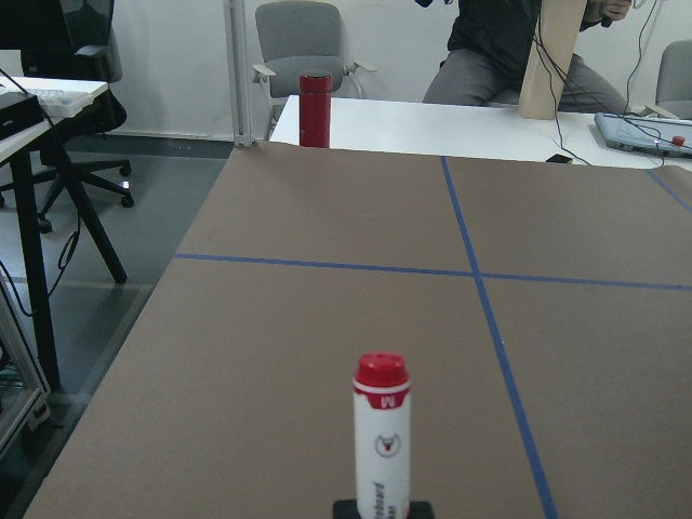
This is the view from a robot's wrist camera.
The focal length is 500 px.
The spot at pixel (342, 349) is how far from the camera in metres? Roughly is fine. 0.5
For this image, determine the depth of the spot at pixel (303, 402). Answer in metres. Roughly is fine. 0.5
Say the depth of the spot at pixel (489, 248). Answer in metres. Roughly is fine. 0.7
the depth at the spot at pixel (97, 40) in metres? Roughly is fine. 2.3
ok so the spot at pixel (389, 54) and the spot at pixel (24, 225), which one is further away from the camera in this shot spot at pixel (389, 54)
